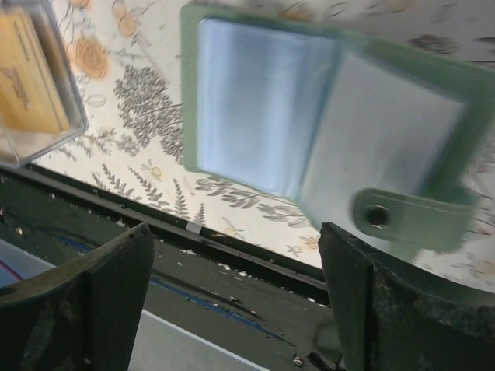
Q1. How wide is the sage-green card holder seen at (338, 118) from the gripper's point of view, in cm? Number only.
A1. 9.9

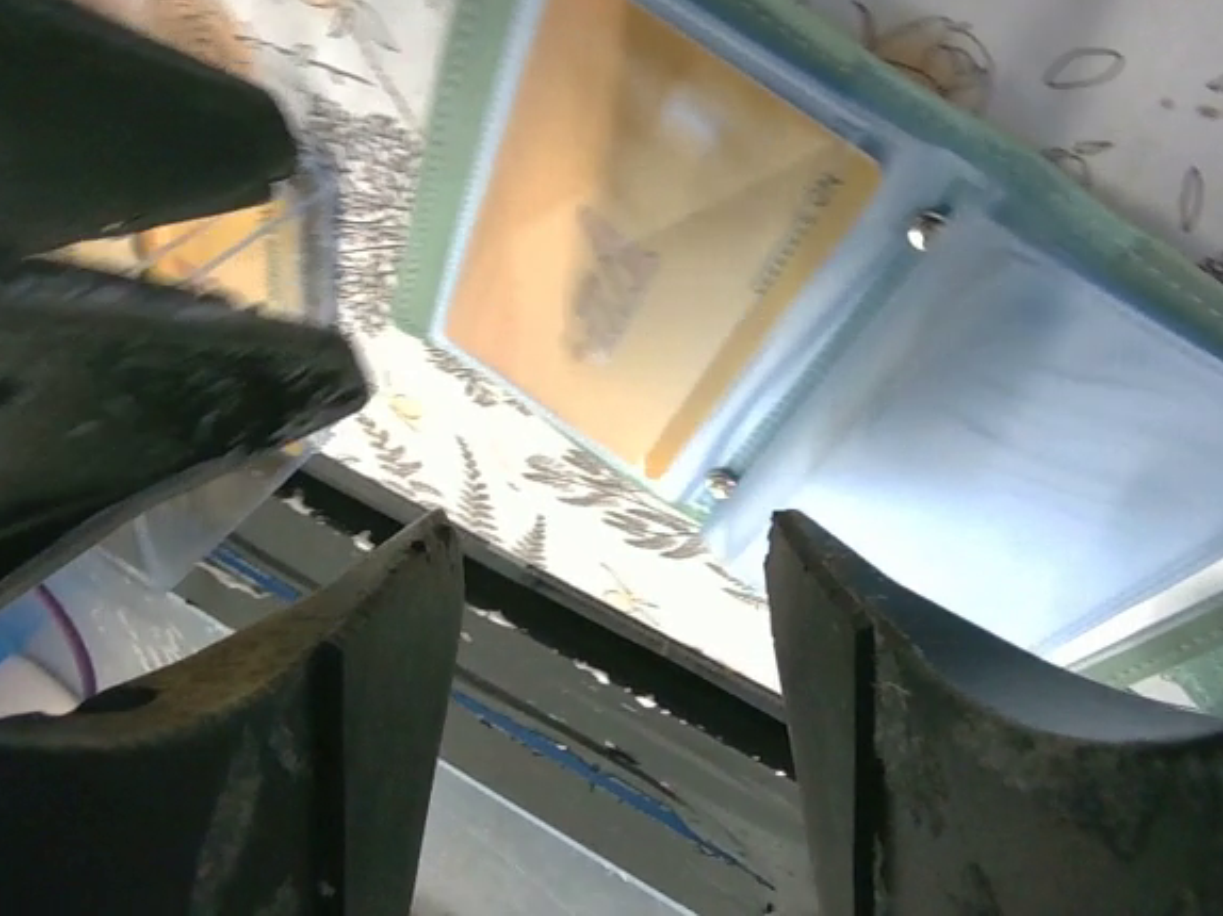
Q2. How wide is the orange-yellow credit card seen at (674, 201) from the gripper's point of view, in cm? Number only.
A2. 5.6

